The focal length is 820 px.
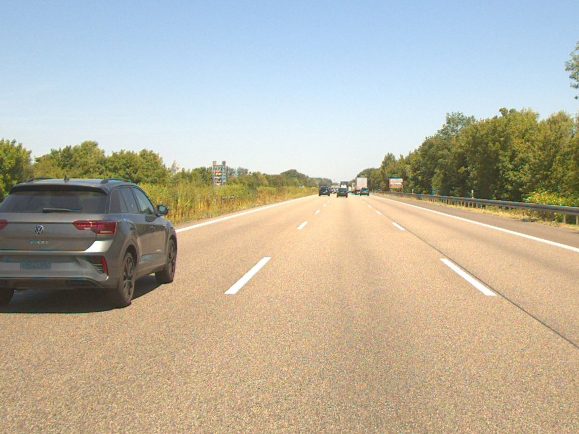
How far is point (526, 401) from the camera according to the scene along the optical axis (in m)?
5.91

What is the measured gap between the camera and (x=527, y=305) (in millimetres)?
10612

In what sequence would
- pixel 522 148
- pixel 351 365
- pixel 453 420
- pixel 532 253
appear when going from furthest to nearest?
pixel 522 148, pixel 532 253, pixel 351 365, pixel 453 420

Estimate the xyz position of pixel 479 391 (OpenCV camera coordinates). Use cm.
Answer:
(145, 127, 619)

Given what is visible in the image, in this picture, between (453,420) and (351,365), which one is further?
(351,365)

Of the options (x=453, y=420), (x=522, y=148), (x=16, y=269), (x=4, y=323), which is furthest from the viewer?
(x=522, y=148)

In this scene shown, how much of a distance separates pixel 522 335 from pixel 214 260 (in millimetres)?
9833

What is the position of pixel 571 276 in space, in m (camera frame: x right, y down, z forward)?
(5.01, 1.01, 14.23)

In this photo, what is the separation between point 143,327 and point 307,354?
232cm

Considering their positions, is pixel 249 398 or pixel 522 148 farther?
pixel 522 148

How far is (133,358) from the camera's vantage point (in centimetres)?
758

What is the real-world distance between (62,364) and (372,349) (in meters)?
2.83

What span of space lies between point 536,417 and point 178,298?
687 cm

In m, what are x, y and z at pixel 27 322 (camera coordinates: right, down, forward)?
(-2.94, 1.13, 9.61)

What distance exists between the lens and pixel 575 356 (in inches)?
294

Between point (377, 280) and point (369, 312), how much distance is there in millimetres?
3483

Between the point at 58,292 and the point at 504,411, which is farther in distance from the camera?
the point at 58,292

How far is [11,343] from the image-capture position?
8324mm

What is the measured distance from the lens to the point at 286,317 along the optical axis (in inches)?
386

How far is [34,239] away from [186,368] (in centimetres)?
199

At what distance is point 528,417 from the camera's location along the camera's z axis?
5491mm

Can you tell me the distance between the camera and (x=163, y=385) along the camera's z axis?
651 cm

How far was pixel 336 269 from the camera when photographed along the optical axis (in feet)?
51.4
